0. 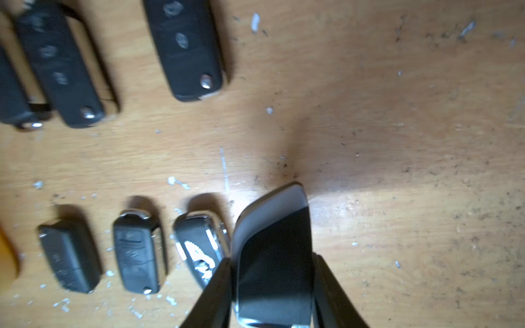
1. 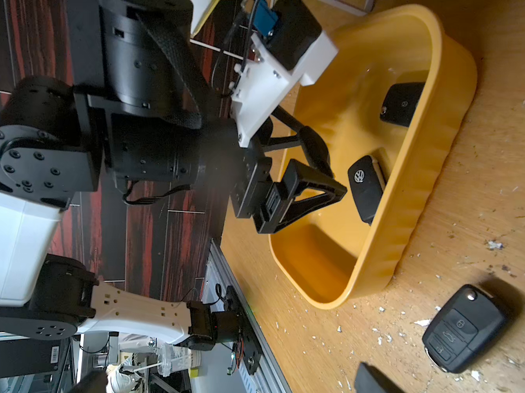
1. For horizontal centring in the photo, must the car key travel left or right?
left
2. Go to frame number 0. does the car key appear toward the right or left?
left
